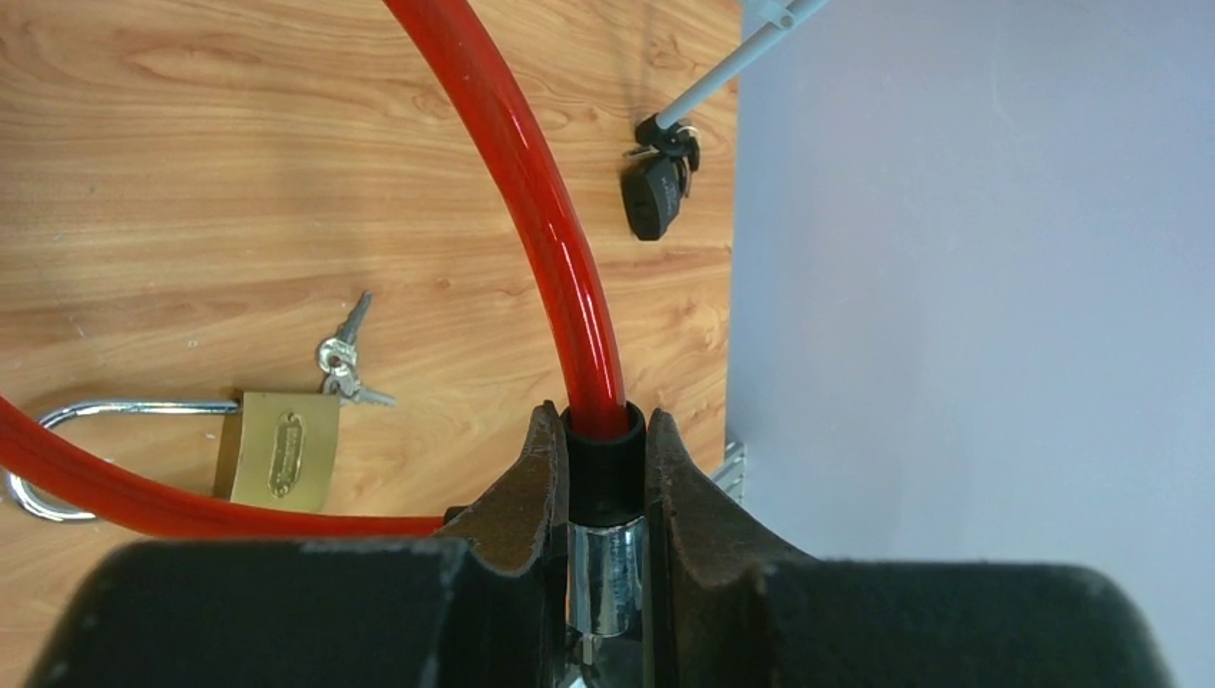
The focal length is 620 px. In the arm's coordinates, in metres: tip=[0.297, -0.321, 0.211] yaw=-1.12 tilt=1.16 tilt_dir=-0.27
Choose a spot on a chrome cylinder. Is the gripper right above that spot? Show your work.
Chrome cylinder: at (605, 548)
Where the gripper would land: (214, 350)
Error right in the picture ≈ -0.020 m (measured parallel to the ground, though from here the point appears right of the landing spot)
Error up in the picture ≈ -0.021 m
Picture right, in the arm's axes = (cos(yaw), sin(yaw)) = (cos(-1.12), sin(-1.12)) = (0.436, -0.900)
Picture up, in the arm's axes = (-sin(yaw), cos(yaw)) = (0.900, 0.436)
Move = error right × picture right + error up × picture up = -0.020 × (0.436, -0.900) + (-0.021) × (0.900, 0.436) = (-0.028, 0.009) m
Target = tip + move = (0.297, -0.321) + (-0.028, 0.009) = (0.269, -0.312) m
Distance to move = √((-0.028)² + 0.009²) = 0.029 m
Lined up (within 0.02 m)? 0.029 ≥ 0.02, so no
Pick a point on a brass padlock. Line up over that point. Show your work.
Brass padlock: at (280, 437)
Where the gripper would land: (214, 350)
Error right in the picture ≈ 0.018 m
Error up in the picture ≈ -0.040 m
Picture right, in the arm's axes = (cos(yaw), sin(yaw)) = (cos(-1.12), sin(-1.12)) = (0.436, -0.900)
Picture up, in the arm's axes = (-sin(yaw), cos(yaw)) = (0.900, 0.436)
Move = error right × picture right + error up × picture up = 0.018 × (0.436, -0.900) + (-0.040) × (0.900, 0.436) = (-0.028, -0.034) m
Target = tip + move = (0.297, -0.321) + (-0.028, -0.034) = (0.269, -0.355) m
Distance to move = √((-0.028)² + (-0.034)²) = 0.044 m
Already lined up (within 0.02 m)? 0.044 ≥ 0.02, so no
